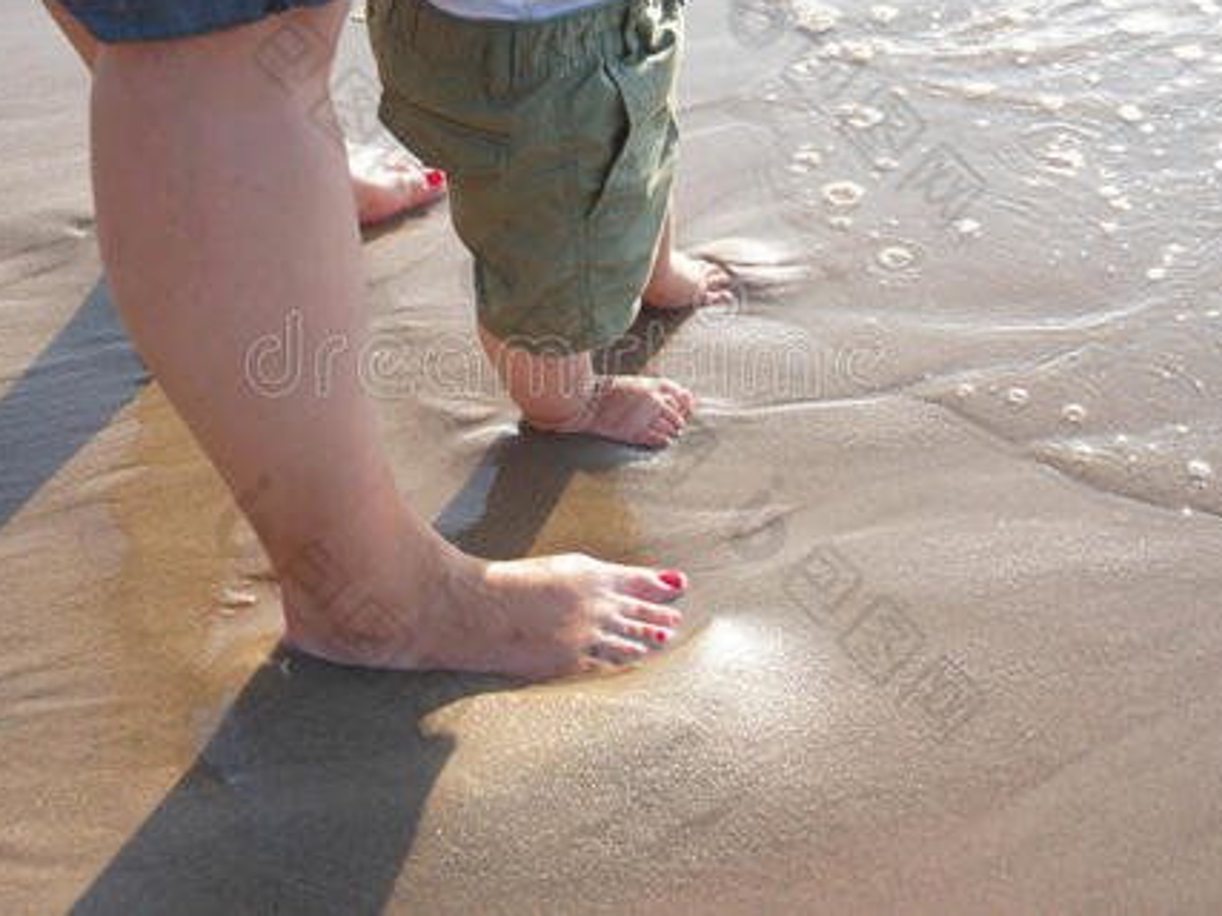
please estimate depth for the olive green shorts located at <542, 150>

Close to 129.7 cm.

